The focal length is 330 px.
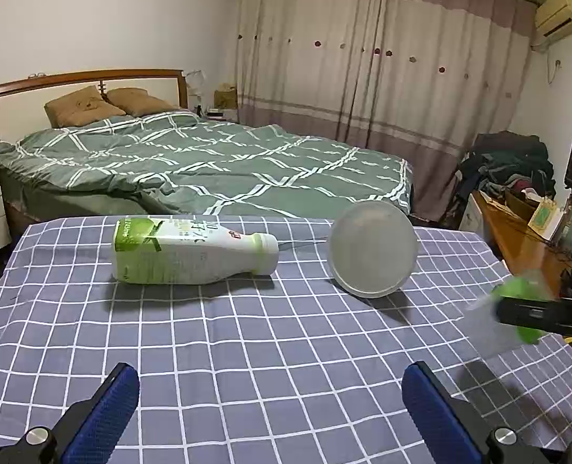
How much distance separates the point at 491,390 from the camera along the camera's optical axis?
214 mm

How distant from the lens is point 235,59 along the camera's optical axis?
3.119 m

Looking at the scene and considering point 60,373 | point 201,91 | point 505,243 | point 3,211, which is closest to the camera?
point 60,373

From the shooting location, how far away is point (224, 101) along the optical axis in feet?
10.851

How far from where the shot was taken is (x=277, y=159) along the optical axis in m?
1.523

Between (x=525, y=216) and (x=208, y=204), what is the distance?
1755 mm

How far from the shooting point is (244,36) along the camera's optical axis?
299.8 centimetres

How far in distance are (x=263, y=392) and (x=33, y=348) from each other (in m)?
0.180

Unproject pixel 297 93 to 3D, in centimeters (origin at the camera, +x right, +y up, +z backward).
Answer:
(12.6, 138.6, -302.3)

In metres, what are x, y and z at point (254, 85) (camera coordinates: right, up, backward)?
(-0.307, 1.543, -3.139)

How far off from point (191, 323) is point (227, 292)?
0.169ft

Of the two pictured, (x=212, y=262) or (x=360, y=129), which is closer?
(x=212, y=262)

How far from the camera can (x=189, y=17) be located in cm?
253.7

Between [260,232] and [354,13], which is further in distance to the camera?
[354,13]

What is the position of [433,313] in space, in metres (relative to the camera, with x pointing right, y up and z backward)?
(0.153, -0.079, -0.303)

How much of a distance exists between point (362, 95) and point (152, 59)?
1.898 meters

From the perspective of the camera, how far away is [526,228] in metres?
1.432

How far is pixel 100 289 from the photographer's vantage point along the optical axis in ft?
0.844

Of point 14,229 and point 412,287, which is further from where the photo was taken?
point 14,229

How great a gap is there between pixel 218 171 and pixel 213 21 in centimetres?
262.8

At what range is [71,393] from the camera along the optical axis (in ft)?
0.518

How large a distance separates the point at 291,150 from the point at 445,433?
1801 mm

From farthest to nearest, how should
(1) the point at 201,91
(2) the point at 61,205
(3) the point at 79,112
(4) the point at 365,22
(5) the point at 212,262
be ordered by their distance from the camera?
(1) the point at 201,91, (4) the point at 365,22, (3) the point at 79,112, (2) the point at 61,205, (5) the point at 212,262
